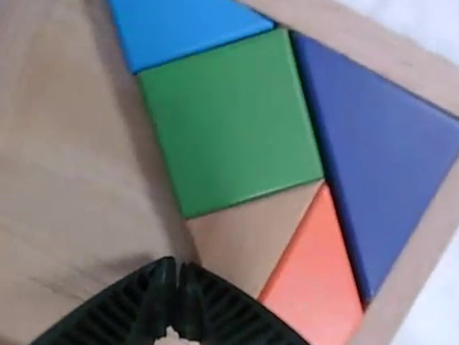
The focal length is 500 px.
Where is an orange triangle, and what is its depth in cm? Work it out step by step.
Location: (316, 285)
Edge pixels: (285, 249), (357, 290)
Apparent size = √((357 − 285)² + (290 − 249)²) = 83 px
Physical size ≈ 2.1 cm
Distance = focal length × physical size ÷ apparent size = 500 × 2.1 ÷ 83 = 12.7 cm
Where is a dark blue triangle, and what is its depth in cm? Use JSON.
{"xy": [382, 168], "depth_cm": 12.0}
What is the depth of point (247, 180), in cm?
11.9
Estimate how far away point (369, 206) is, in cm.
12.1
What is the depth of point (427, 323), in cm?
13.2
